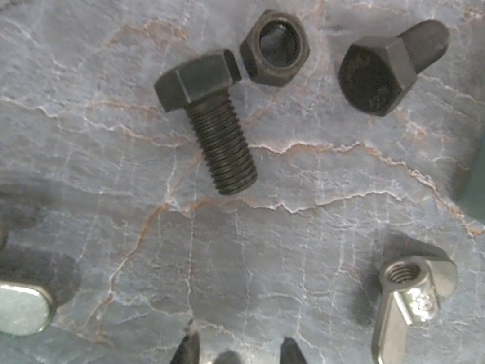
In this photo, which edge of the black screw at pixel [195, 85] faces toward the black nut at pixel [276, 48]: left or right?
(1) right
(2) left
(1) right

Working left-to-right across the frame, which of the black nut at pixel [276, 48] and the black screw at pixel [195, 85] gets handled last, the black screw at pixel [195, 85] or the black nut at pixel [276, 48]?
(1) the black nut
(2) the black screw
(1) the black nut

